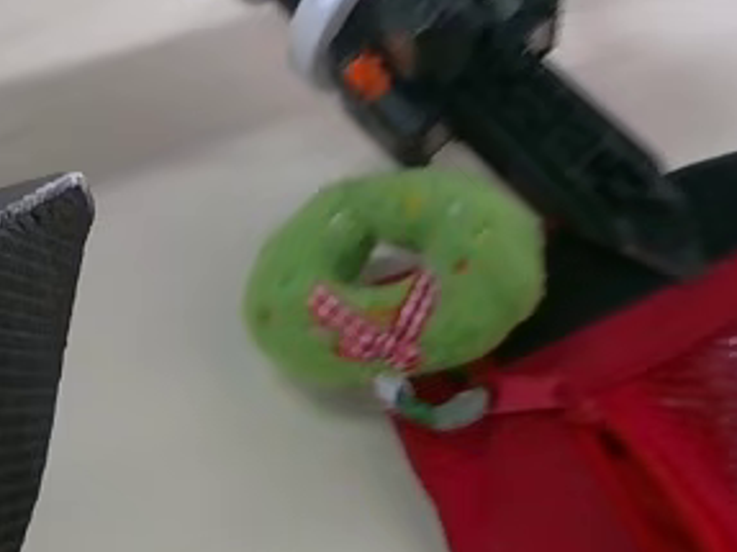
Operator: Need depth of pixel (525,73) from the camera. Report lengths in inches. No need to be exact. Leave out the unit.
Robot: 10
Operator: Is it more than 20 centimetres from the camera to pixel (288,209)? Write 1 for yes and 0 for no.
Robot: 1
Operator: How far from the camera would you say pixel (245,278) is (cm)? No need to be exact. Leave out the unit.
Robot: 27
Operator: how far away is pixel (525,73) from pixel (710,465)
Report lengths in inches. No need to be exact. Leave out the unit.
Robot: 4
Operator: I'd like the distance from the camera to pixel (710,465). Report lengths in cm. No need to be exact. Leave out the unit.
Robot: 23
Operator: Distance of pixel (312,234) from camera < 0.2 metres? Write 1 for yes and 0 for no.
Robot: 0
